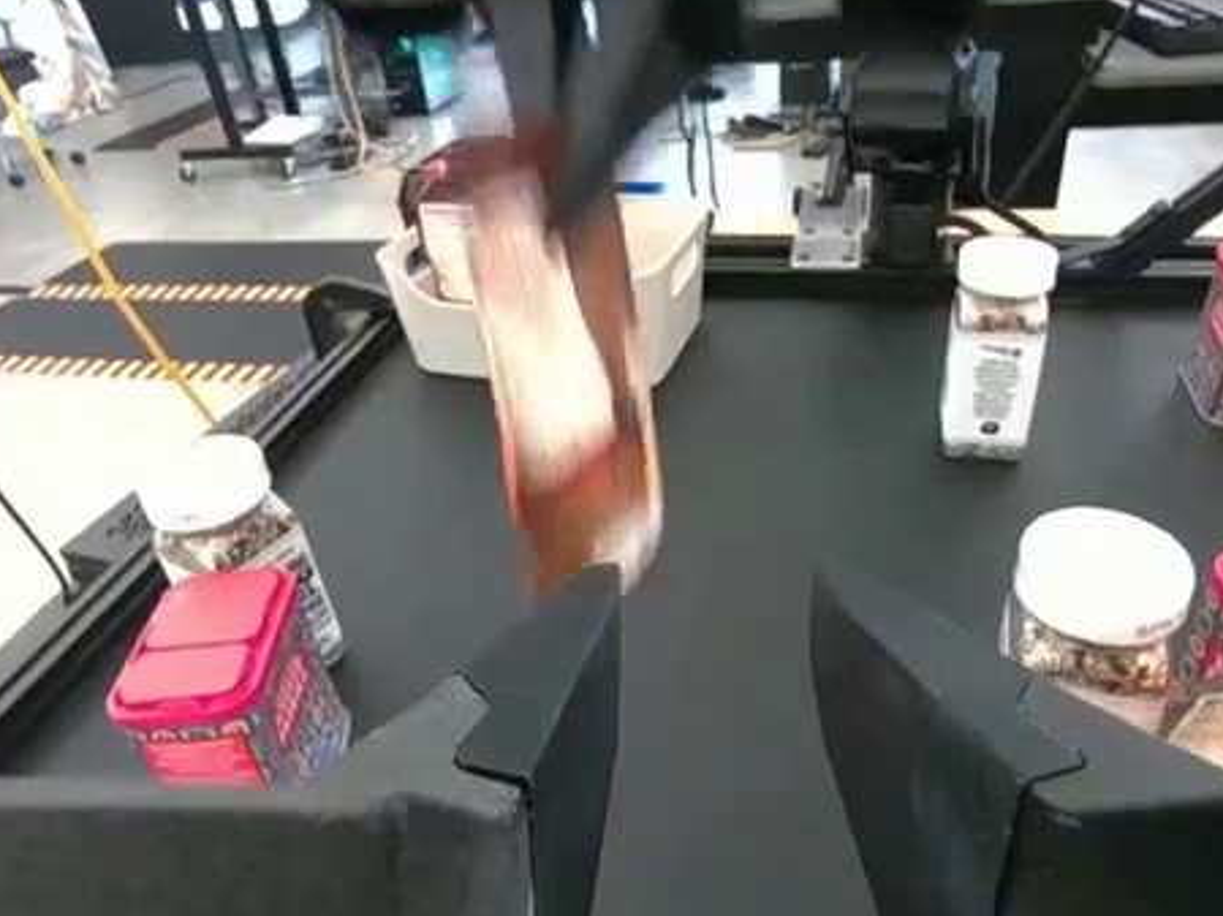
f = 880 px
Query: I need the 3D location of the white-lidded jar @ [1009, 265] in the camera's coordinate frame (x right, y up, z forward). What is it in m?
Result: 0.181, 0.095, 0.421
